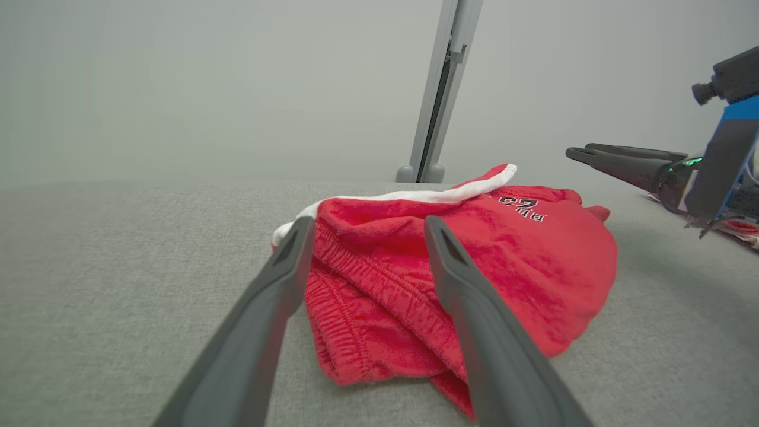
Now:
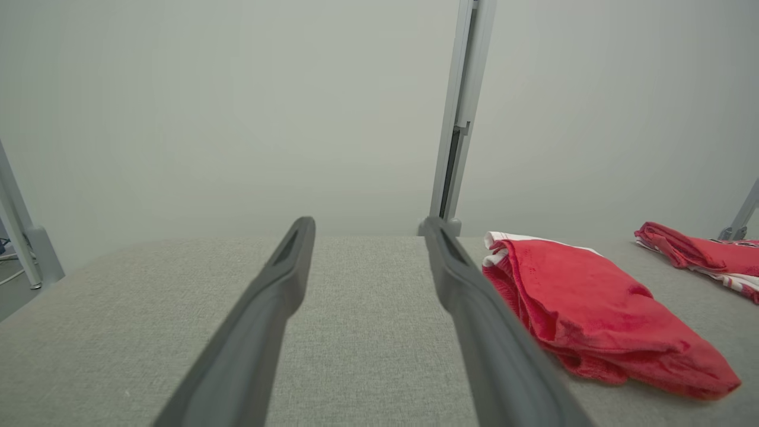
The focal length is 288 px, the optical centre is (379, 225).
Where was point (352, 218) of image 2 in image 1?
[320, 162]
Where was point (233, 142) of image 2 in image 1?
[158, 54]
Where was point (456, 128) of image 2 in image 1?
[449, 56]
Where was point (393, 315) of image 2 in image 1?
hidden
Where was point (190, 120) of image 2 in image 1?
[96, 20]
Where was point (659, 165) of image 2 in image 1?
[656, 115]
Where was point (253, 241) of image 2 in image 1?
[181, 185]
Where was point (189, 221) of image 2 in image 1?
[111, 162]
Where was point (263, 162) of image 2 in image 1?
[202, 85]
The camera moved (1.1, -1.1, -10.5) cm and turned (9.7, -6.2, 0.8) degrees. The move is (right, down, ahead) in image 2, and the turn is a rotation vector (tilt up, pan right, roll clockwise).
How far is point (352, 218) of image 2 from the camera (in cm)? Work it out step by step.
Match in image 1: (320, 162)
Lens distortion: small
Without the rotation = (320, 162) rotated by (-9.7, 6.2, -0.8) degrees = (352, 213)
Parallax in y = 213 - 218 = -5 px, too small to triangulate
Depth by eye: about 79.8 cm
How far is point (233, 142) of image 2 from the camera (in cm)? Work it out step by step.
Match in image 1: (158, 54)
Lens distortion: too large to triangulate
Depth by eye: about 68.4 cm
